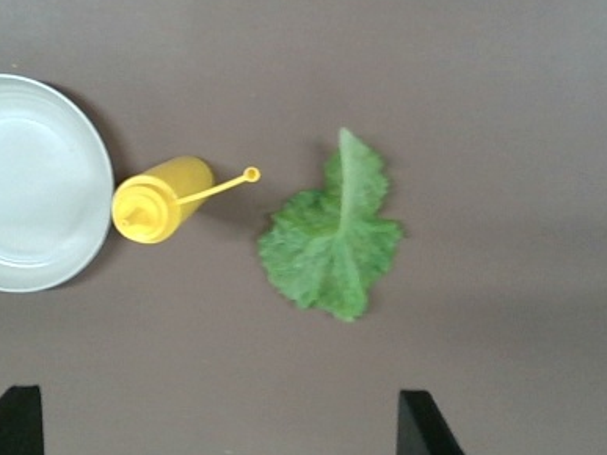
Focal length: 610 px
Someone sees this photo reflected in a mirror. Which half, right or left, should they look at to find the yellow squeeze bottle at (152, 203)?
=> right
Is the gripper's right side, from the camera's view, the side facing the yellow squeeze bottle at (152, 203)?
=> no
Holding the gripper still, which way must the green lettuce leaf be shifted, left or right as the camera sees it, to end up at the gripper?
=> left
